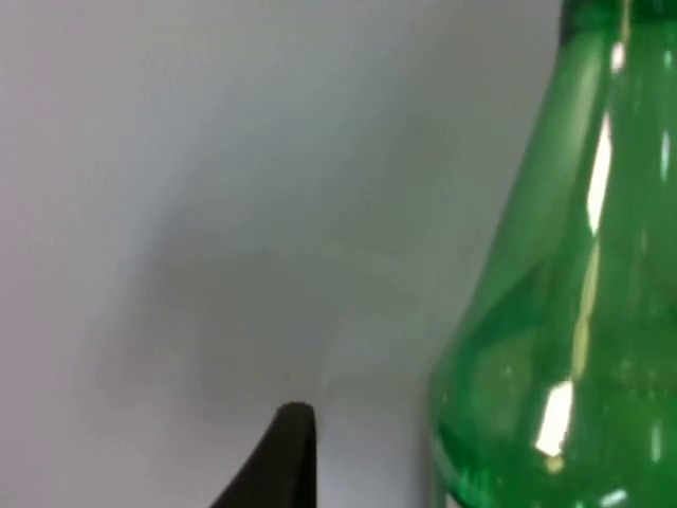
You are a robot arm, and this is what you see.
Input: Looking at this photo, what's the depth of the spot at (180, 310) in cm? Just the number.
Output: 13.0
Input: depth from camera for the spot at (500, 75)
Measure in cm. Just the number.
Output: 12.1
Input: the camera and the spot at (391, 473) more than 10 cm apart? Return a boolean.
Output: True
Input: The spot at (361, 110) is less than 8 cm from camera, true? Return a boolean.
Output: False
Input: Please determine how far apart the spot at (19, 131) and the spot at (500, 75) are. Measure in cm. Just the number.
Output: 9.1
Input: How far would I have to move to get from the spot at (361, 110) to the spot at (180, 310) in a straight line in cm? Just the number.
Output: 5.3
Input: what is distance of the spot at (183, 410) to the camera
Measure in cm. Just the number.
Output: 13.5
